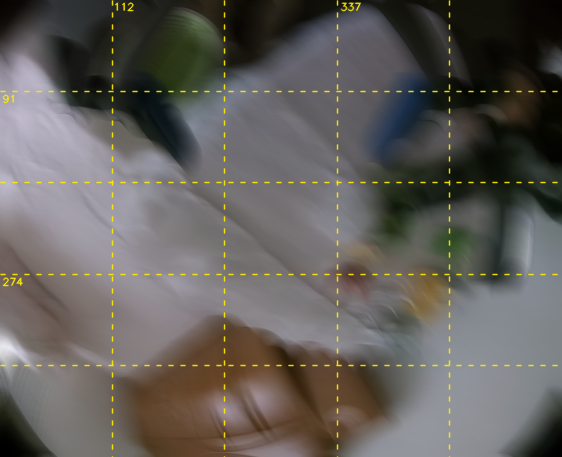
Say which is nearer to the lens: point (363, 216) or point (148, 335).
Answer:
Point (363, 216).
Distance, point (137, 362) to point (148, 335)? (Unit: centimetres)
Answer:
34.0 centimeters.
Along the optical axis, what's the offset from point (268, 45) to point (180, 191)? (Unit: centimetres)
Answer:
-51.6 centimeters.
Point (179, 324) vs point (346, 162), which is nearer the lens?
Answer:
Point (346, 162).
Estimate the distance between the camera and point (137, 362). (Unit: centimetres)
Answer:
77.5 centimeters.
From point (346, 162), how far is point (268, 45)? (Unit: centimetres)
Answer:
87.0 centimeters.
